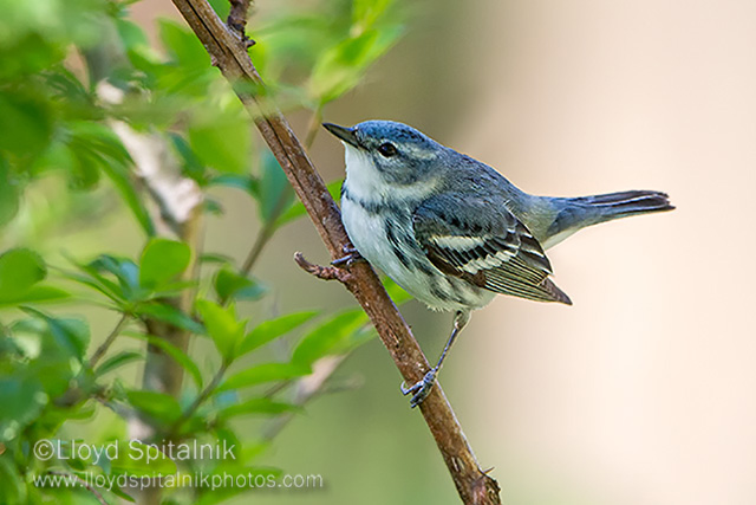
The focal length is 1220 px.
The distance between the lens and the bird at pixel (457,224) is 36.0 centimetres.
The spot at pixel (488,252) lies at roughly 37.4 centimetres from the camera.
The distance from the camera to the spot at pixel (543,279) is 38.6 centimetres.
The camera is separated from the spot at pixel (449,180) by 36.9 centimetres.
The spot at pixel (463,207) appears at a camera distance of 36.6 centimetres.
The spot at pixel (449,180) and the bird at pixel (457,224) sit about 1.6 centimetres from each other.
